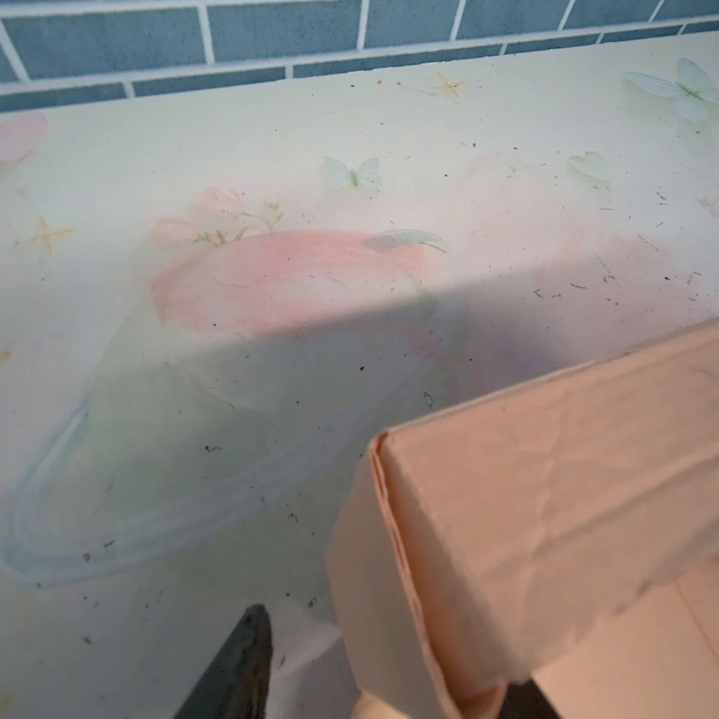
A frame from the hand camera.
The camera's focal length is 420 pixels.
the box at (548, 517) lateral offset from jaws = 4 cm right
